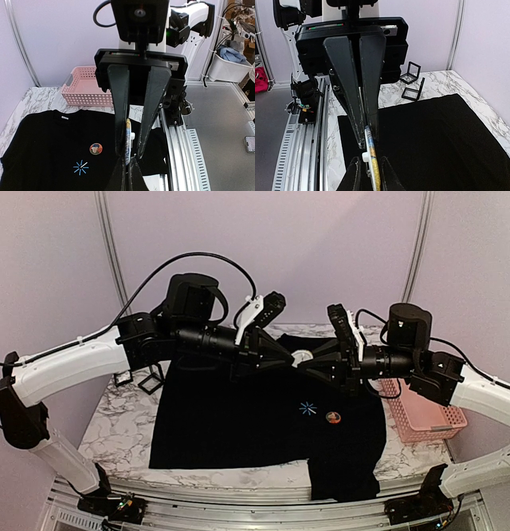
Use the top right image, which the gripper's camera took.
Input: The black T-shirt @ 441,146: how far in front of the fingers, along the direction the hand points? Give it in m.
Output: 0.241 m
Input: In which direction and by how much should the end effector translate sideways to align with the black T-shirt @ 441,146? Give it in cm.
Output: 23.2 cm to the right
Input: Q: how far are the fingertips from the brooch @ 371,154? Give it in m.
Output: 0.023 m
